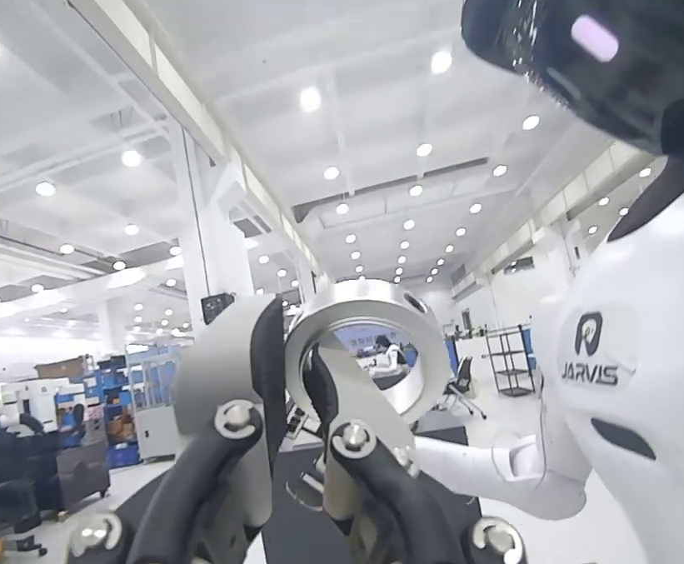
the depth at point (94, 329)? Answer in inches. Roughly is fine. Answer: About 266in.
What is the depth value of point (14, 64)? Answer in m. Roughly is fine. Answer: About 3.61m.
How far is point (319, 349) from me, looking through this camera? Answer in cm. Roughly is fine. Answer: About 12cm.
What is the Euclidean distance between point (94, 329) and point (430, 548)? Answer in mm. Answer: About 8114mm.
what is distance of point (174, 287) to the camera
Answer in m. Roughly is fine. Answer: About 7.16m.
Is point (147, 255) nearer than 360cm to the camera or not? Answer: No.
